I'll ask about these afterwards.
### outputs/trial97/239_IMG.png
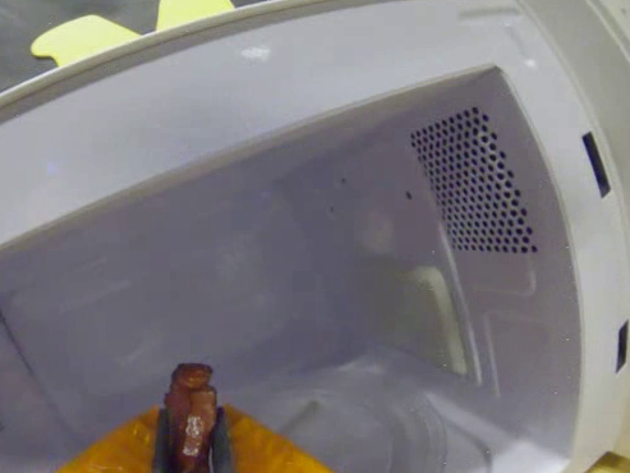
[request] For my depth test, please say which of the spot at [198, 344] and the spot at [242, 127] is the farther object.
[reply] the spot at [198, 344]
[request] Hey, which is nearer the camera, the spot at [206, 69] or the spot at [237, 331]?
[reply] the spot at [206, 69]
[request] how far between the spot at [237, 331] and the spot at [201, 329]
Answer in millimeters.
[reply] about 26mm
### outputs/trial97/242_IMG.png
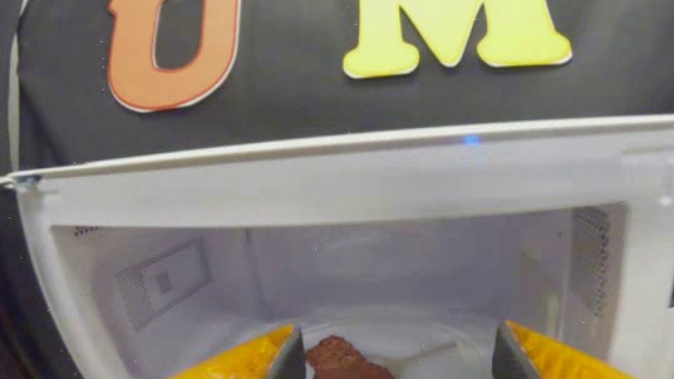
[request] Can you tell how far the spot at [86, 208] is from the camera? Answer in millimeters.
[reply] about 159mm
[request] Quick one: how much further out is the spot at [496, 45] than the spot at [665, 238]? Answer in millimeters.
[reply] about 409mm
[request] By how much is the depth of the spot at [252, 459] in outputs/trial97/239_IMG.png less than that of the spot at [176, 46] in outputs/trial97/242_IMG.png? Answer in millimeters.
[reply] 487mm
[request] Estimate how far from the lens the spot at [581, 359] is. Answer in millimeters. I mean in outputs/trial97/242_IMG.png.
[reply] about 107mm
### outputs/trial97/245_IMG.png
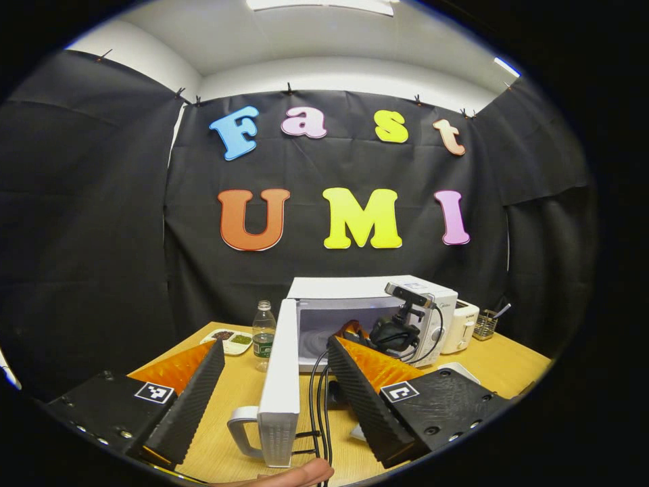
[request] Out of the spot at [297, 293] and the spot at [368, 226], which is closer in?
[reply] the spot at [297, 293]
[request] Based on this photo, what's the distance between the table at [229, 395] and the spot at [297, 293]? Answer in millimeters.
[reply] about 303mm
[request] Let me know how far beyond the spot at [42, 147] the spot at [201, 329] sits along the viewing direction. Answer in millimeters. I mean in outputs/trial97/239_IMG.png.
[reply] about 219mm
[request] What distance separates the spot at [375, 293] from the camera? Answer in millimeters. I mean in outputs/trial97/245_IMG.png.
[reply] about 436mm
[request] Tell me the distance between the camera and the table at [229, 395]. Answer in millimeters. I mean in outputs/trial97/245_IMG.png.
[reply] about 312mm
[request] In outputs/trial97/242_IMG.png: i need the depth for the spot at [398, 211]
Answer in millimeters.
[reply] about 127mm
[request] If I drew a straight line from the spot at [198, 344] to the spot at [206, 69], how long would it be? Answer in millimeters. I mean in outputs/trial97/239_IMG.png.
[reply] about 251mm
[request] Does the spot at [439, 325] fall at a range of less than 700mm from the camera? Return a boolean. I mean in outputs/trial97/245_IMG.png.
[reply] true
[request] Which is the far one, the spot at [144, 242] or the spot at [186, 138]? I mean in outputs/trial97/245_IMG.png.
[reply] the spot at [186, 138]
